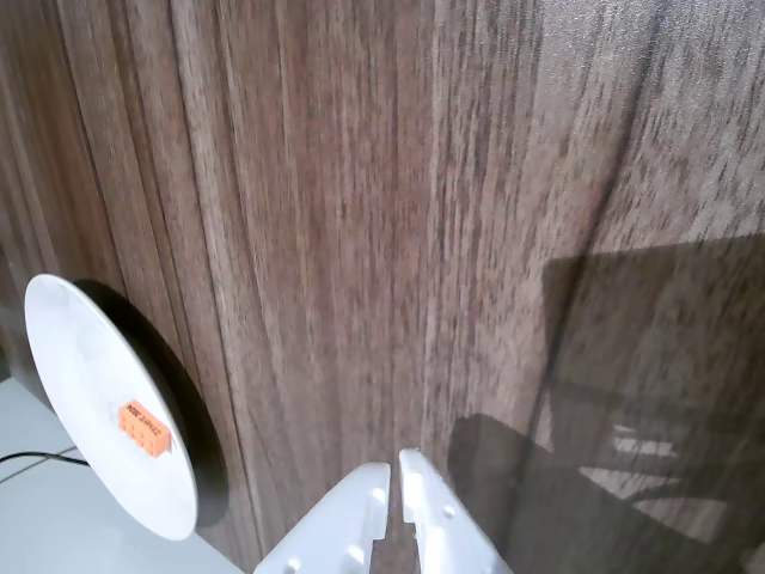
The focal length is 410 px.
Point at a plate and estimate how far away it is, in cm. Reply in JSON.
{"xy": [91, 371], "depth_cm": 31.1}
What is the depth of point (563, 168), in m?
0.09
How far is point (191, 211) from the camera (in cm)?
18.0
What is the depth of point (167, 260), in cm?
20.5
